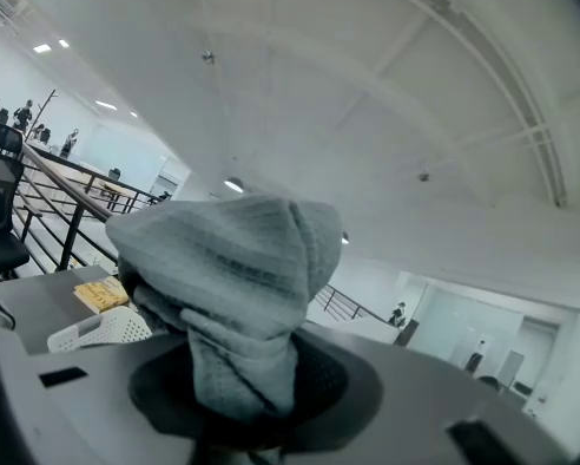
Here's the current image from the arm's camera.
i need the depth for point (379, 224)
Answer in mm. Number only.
4279
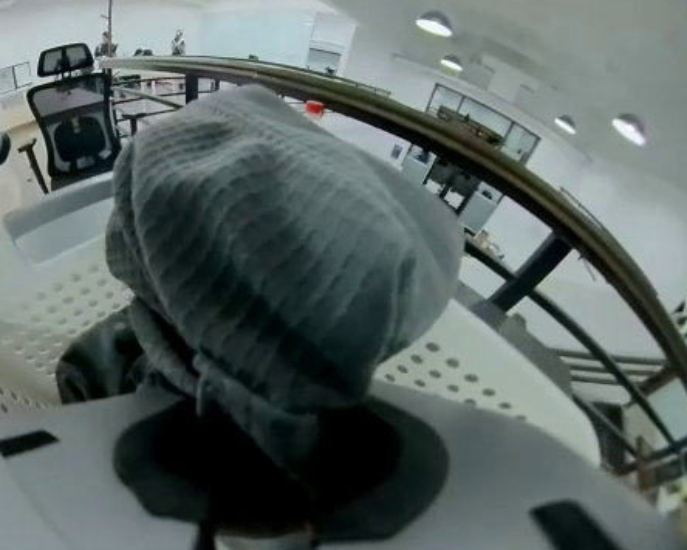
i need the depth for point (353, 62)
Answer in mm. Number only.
3876
